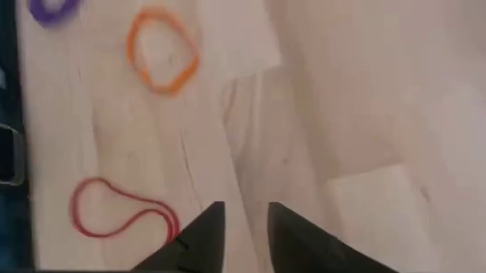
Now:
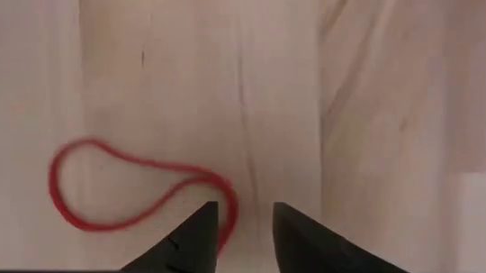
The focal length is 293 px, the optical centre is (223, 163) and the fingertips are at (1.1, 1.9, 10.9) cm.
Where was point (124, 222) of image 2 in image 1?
[110, 233]
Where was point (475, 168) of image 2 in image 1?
[336, 175]
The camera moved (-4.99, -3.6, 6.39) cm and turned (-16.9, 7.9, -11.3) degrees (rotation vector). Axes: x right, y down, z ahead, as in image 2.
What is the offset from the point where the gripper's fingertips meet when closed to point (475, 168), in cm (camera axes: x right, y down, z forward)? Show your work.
In image 1: (336, 175)
Lens distortion: small
With the camera's turn undone = (336, 175) rotated by (16.9, -7.9, 11.3) degrees = (298, 107)
Shift in x = 298 − 475 = -177 px
Pixels from centre = 298 − 223 = 75 px
Depth = (focal length × move right − pixels from centre × move ahead) ÷ shift = (293 × (-4.99) − 75 × 6.39) ÷ (-177) = (-1462.07 − 479.25) ÷ (-177) = -1941.32 ÷ (-177) = 11.0 cm
Right of the camera = (x − centre x) × depth ÷ focal length = (475 − 223) × 11.0 ÷ 293 = 9.5 cm
Down from the camera = (y − centre y) × depth ÷ focal length = (168 − 163) × 11.0 ÷ 293 = 0.2 cm
Offset = (right, down, depth) − fingertips = (9.5, 0.2, 11.0) − (1.1, 1.9, 10.9) = (8.4, -1.7, 0.1) cm
Is that point where the fingertips would close? no
